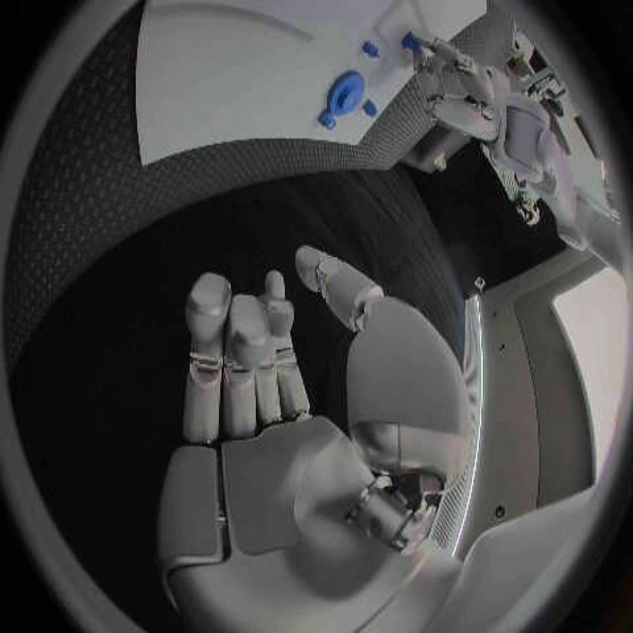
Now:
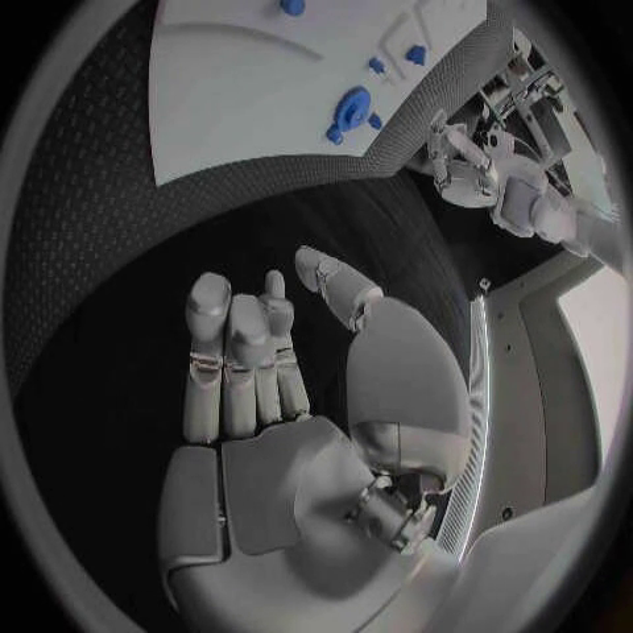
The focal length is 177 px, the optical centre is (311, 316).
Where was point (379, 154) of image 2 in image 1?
[373, 144]
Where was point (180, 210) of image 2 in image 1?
[167, 192]
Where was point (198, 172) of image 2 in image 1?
[185, 152]
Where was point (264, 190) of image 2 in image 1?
[254, 175]
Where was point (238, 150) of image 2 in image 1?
[226, 131]
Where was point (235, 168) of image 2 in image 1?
[224, 149]
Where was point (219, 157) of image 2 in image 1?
[207, 138]
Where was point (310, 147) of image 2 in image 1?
[302, 131]
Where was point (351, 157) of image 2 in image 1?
[345, 145]
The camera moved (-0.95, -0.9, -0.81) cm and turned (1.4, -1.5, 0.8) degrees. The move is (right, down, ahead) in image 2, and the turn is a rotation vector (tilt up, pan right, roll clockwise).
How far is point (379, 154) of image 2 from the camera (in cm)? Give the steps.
Match in image 1: (373, 144)
Lens distortion: too large to triangulate
Depth by eye ≈ 38.4 cm
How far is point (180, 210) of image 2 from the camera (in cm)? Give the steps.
Match in image 1: (167, 192)
Lens distortion: too large to triangulate
Depth by eye ≈ 15.3 cm
